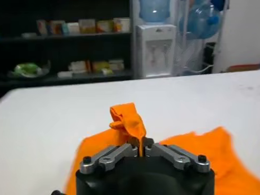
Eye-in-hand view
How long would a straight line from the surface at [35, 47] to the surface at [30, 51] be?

0.07 m.

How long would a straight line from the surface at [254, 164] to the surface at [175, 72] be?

1.63 m.

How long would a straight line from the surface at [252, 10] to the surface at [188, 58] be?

0.80 m.

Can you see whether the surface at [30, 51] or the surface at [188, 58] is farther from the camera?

The surface at [188, 58].

